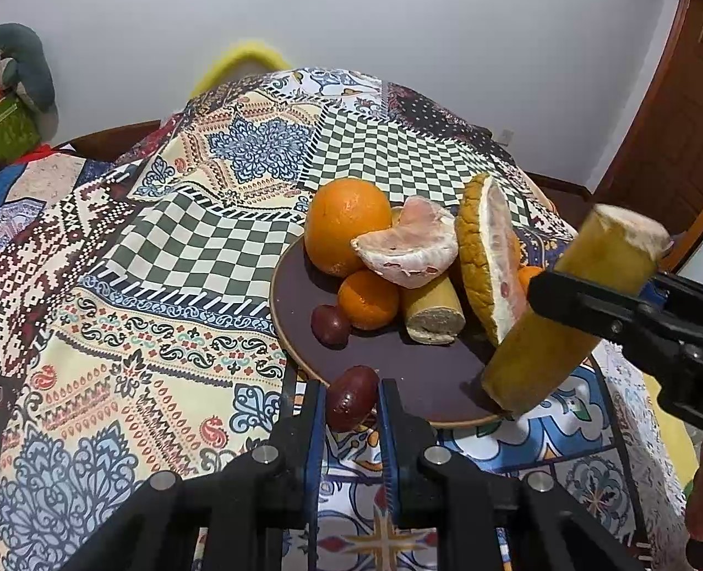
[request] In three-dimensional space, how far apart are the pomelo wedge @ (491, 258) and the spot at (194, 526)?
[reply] 7.1 inches.
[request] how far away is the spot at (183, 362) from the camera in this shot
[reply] 6.5 inches.
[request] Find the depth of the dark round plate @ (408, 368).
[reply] 7.4 inches.
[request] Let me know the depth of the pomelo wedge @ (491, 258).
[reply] 7.0 inches.
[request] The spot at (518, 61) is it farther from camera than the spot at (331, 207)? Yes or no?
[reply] Yes.
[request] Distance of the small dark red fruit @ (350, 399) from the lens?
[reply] 4.4 inches.
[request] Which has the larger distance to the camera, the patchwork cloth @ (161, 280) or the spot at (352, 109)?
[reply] The spot at (352, 109).
